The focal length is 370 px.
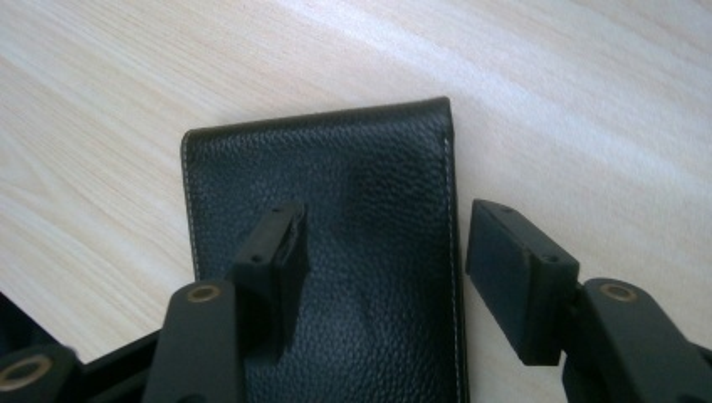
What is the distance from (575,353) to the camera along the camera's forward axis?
67 millimetres

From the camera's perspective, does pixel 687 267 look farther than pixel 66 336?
No

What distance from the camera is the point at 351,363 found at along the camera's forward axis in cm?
12.7

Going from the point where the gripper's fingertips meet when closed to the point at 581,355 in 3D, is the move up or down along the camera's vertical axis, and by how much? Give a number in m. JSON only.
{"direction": "down", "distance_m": 0.021}

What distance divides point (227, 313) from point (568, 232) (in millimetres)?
112

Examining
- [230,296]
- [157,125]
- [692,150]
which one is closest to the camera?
[230,296]

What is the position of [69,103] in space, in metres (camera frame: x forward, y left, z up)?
(0.174, 0.137, 0.047)

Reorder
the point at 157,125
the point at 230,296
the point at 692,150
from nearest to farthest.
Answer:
the point at 230,296 < the point at 692,150 < the point at 157,125

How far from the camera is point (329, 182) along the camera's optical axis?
12.4cm

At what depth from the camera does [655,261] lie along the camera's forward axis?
116mm

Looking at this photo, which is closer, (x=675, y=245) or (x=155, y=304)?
(x=675, y=245)

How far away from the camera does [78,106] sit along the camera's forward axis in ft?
0.57

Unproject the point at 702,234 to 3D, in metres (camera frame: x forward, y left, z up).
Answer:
(0.113, -0.108, -0.010)

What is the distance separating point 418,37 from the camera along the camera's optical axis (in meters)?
0.13

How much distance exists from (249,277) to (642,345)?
0.07 metres

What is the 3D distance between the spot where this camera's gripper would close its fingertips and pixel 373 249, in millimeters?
14

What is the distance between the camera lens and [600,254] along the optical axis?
12.0cm

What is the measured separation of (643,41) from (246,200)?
0.14 m

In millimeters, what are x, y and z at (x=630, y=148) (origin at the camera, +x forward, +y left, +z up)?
(117, -89, 17)

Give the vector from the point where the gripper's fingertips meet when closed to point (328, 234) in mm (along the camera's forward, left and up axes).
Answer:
(14, 18, -5)

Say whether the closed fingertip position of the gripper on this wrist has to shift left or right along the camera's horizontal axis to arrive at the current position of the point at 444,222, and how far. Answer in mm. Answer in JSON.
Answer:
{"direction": "right", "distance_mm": 20}

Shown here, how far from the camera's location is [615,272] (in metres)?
0.12

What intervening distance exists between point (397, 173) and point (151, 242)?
0.388 ft

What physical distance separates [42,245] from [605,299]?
0.760ft

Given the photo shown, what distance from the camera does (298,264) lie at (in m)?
0.09

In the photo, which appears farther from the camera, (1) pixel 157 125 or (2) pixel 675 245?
(1) pixel 157 125

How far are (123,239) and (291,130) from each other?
104 millimetres
